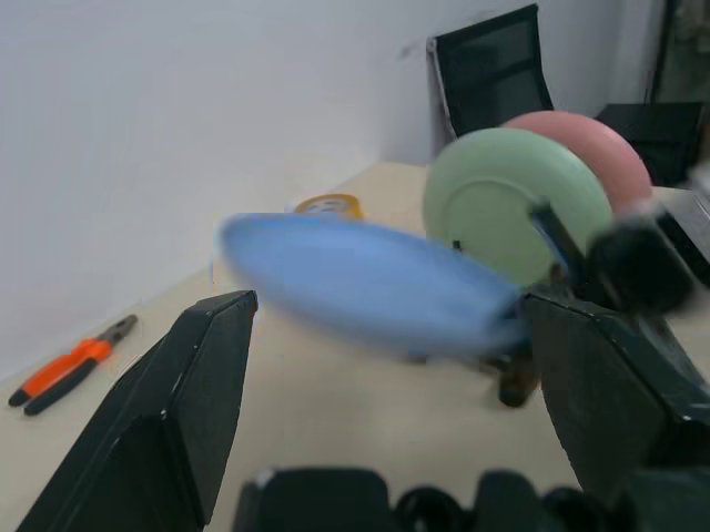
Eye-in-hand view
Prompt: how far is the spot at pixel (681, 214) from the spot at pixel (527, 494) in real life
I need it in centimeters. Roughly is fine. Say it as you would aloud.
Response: Twenty-one centimetres.

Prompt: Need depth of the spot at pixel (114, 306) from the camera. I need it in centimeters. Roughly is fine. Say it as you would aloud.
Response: Fifty-four centimetres.

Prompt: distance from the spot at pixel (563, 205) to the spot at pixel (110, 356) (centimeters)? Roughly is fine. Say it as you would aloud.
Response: Forty-seven centimetres.

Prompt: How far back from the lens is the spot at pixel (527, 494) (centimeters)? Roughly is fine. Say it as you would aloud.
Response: Five centimetres.

